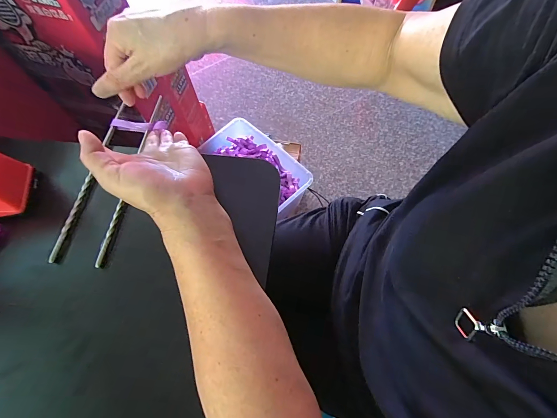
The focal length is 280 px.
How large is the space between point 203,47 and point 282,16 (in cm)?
8.3

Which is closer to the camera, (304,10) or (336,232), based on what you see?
(304,10)

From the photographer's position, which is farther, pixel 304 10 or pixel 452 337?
pixel 304 10

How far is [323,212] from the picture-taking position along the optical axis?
1.707 ft

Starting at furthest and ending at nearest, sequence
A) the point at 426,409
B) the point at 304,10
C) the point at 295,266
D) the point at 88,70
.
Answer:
the point at 88,70, the point at 295,266, the point at 304,10, the point at 426,409

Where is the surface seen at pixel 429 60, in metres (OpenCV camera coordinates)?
(0.135, -0.133, 0.253)

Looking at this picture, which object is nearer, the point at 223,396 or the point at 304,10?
the point at 223,396

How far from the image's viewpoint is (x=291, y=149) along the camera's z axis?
920 mm

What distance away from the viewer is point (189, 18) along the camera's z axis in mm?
254

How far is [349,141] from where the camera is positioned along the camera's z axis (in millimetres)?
1261

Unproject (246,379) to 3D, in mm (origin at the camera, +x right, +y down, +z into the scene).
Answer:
(-21, 114, 189)

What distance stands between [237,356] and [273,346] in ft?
0.09

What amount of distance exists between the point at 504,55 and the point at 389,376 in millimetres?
281

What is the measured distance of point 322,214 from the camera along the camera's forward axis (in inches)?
20.33

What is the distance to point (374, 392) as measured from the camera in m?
0.30

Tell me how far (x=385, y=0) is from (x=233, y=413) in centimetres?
168.6

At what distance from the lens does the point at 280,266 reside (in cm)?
43.9

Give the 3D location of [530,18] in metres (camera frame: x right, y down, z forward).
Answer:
(0.158, -0.119, 0.177)

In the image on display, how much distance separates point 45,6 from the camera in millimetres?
394

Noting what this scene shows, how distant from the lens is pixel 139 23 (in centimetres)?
25.5

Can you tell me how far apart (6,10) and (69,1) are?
0.14 metres

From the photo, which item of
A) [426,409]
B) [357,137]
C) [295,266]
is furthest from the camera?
[357,137]

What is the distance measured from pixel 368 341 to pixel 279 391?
171 mm
